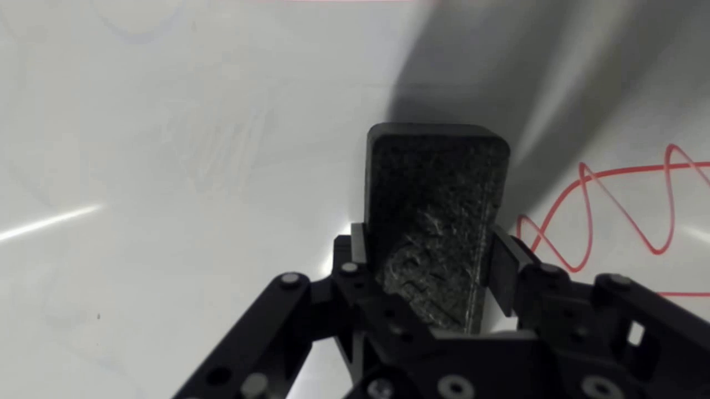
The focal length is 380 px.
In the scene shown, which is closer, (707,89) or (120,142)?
(707,89)

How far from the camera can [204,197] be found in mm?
195

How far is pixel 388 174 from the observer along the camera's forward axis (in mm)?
140

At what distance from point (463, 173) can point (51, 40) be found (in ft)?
0.681

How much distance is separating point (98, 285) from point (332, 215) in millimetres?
146

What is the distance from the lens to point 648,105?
0.505 feet

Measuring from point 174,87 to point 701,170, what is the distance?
0.771 ft

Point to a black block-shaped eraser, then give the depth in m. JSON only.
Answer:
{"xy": [438, 183], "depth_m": 0.141}

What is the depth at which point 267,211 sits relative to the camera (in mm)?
192

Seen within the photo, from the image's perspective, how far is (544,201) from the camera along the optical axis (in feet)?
0.554

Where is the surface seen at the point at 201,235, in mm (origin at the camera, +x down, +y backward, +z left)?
(19, -201, 78)

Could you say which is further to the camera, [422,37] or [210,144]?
[210,144]

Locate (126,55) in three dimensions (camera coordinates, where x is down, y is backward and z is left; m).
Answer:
(-0.070, -0.184, 0.108)

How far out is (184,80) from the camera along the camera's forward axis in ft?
0.599

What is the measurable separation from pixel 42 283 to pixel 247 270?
0.130 metres

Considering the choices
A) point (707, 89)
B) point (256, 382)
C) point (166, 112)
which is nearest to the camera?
point (256, 382)

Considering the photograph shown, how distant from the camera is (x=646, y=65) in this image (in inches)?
5.94

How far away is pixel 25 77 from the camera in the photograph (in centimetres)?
19.5
